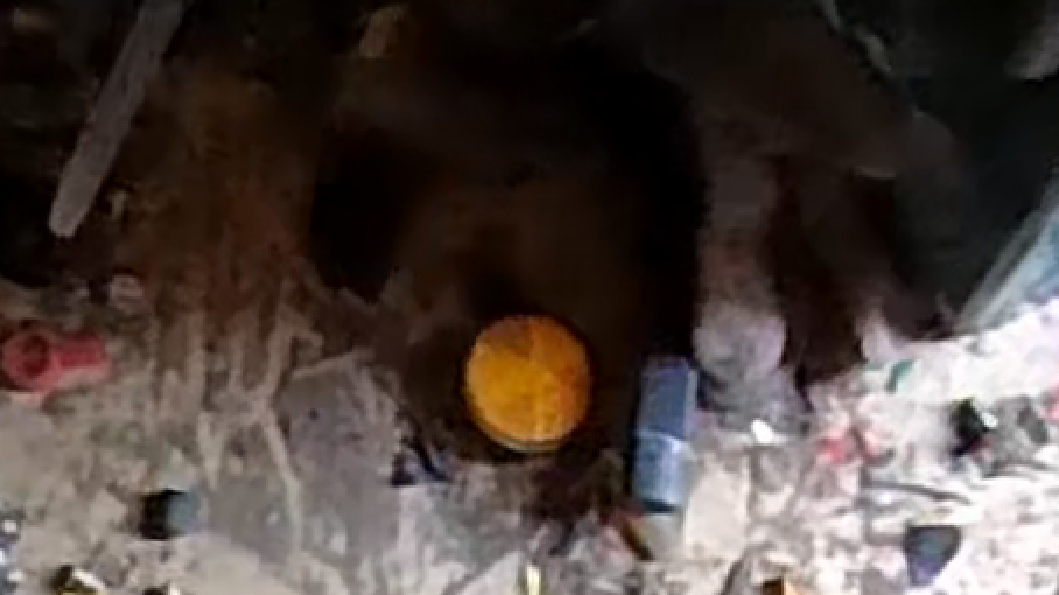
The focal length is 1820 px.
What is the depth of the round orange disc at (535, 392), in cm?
49.6
